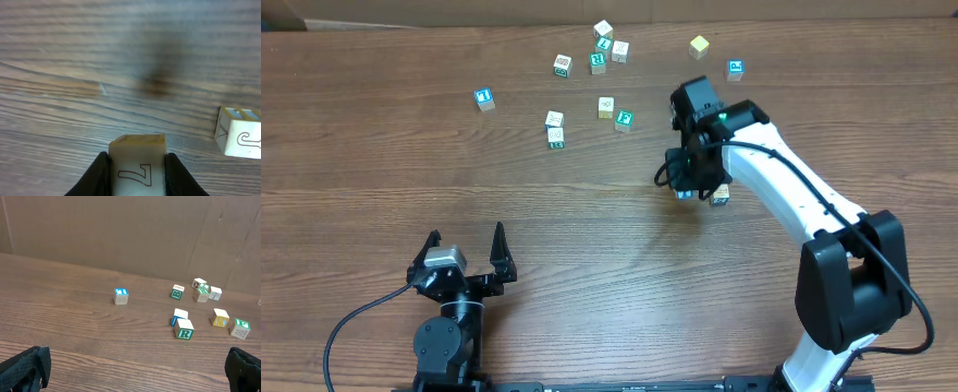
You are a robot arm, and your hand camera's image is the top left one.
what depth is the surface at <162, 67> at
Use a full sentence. The distance from the camera to the surface at <162, 67> is 14.9 cm.
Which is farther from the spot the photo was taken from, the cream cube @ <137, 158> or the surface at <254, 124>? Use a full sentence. Comparing how far the cream cube @ <137, 158> and the surface at <254, 124> are from the camera, the farther is the surface at <254, 124>.
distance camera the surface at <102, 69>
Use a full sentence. From where the picture was taken, the surface at <102, 69> is about 15.9 cm away.
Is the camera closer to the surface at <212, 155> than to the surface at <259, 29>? nope
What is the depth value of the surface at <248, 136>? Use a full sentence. The surface at <248, 136> lies at roughly 12.2 cm from the camera.
